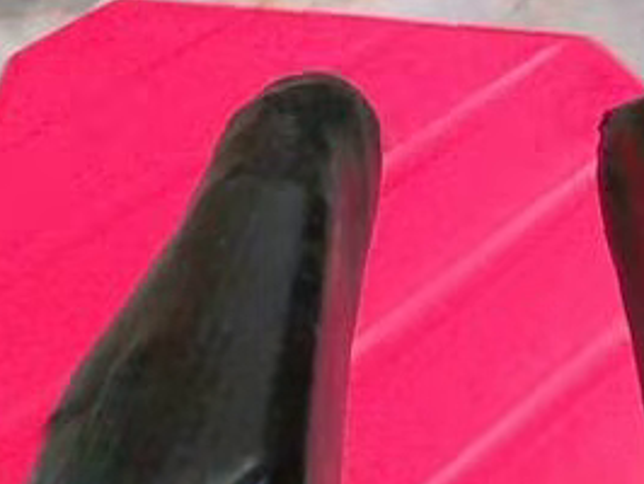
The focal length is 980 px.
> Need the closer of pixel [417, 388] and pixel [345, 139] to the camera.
Pixel [345, 139].
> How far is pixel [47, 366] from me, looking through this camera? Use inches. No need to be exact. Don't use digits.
Thirteen inches.
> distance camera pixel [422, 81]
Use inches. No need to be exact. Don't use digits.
Fourteen inches.
